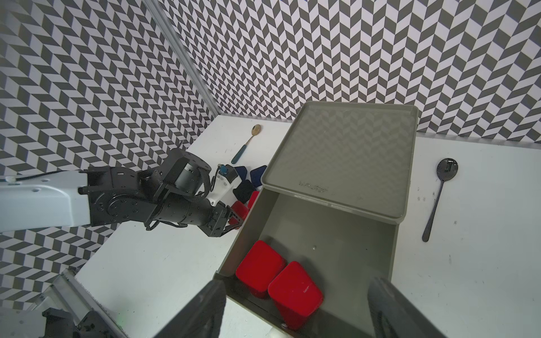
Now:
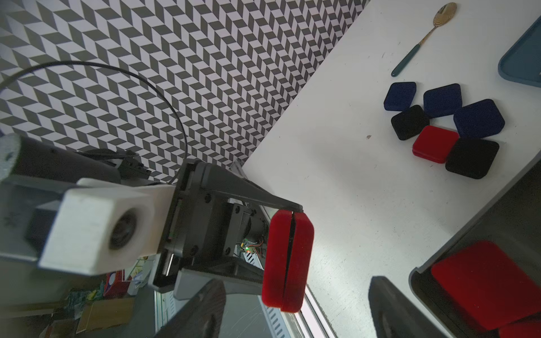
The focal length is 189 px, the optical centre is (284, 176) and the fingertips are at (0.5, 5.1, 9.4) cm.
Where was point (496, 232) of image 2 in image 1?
[265, 234]
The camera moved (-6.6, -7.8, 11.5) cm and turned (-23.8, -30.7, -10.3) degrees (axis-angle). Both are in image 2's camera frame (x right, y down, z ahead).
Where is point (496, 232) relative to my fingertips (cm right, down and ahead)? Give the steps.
In image 1: (265, 234)
Lens distortion: small
Without the rotation = (265, 234) rotated by (23.8, 30.7, 10.3) degrees = (368, 159)
Parallax in x = 368 - 496 = -128 px
Pixels from centre = 368 - 284 = 84 px
Depth = (focal length × move right - pixels from centre × move ahead) / parallax = (189 × (-6.6) - 84 × 11.5) / (-128) = (-1247.4 - 966) / (-128) = -2213.4 / (-128) = 17.3 cm
Right of the camera ≈ 19.4 cm
Down from the camera ≈ 4.8 cm
From the fingertips = (right, down, depth) - fingertips = (19.4, 4.8, 17.3) - (0.5, 5.1, 9.4) = (18.9, -0.3, 7.9) cm
Between the fingers? no
